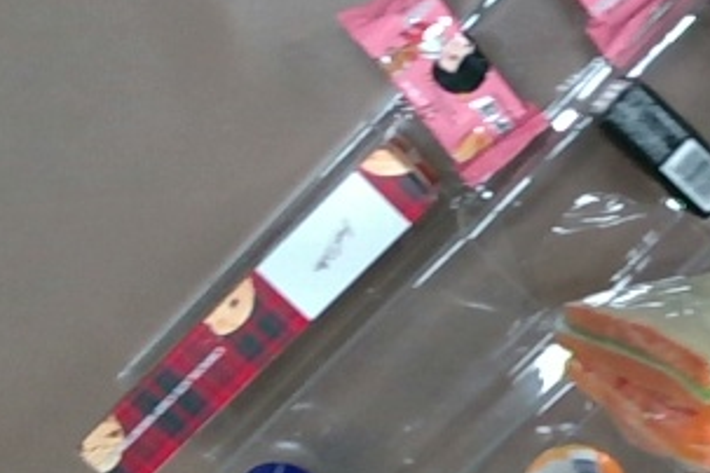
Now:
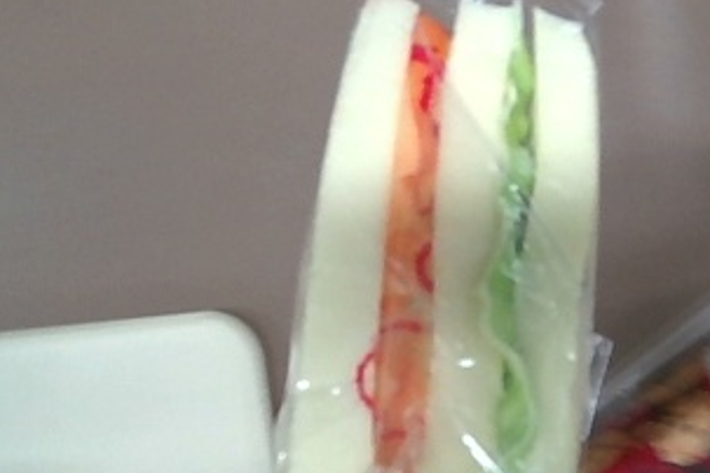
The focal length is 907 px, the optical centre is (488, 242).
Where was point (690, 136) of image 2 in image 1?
[253, 39]
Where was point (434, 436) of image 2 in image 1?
out of view
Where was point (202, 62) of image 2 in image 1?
out of view
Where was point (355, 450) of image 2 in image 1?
out of view
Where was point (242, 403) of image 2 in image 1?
out of view
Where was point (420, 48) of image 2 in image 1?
out of view
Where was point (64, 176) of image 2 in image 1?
out of view
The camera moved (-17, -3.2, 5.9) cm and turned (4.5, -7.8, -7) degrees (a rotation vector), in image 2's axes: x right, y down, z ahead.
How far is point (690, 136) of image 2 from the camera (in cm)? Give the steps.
Same point in image 1: (253, 39)
Lens distortion: small
With the camera's turn undone = (253, 39) rotated by (-4.5, 7.8, 7) degrees = (404, 98)
Disparity in x = 404 - 690 = -286 px
Pixels from centre = 404 - 488 = -84 px
Depth = (focal length · move right - pixels from centre · move ahead) / disparity = (907 · (-17) - (-84) · 5.9) / (-286) = (-15419 - (-495.6)) / (-286) = -14923.4 / (-286) = 52.2 cm
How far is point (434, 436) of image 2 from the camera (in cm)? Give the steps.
Same point in image 1: out of view, so can't triangulate
Depth ≈ 13.6 cm
